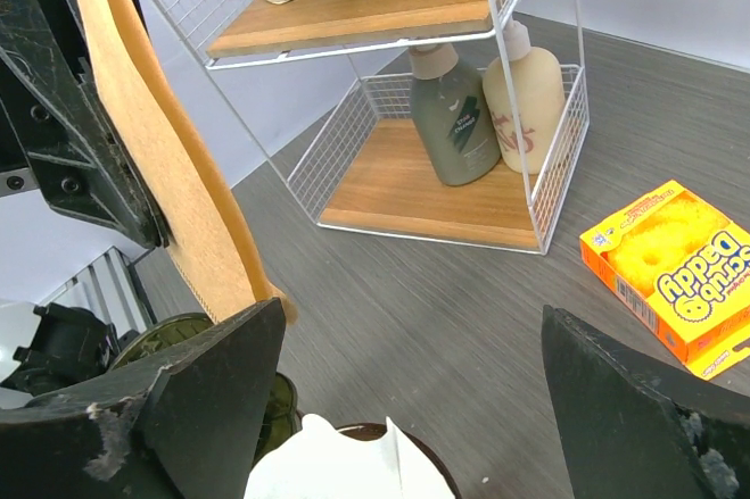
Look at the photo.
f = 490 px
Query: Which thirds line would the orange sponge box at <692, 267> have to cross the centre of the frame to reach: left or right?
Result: Left
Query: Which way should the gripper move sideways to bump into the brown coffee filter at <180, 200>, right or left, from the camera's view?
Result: Left
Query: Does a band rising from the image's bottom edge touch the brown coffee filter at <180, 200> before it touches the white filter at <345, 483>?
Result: No
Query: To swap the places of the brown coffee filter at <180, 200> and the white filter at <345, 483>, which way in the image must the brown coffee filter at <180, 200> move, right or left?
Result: Right
